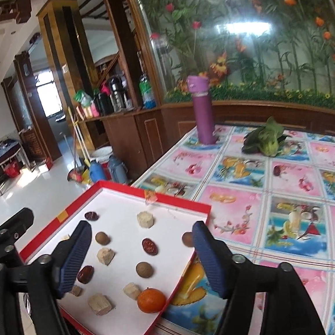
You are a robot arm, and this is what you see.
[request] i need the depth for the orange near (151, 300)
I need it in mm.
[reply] 157 mm
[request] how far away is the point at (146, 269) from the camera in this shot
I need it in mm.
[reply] 203 mm
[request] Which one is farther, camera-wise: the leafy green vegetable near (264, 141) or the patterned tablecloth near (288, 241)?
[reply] The leafy green vegetable
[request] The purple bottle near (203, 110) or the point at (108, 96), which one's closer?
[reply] The purple bottle near (203, 110)
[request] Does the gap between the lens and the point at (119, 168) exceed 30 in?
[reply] Yep
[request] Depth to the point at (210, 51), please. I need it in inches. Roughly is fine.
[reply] 44 in
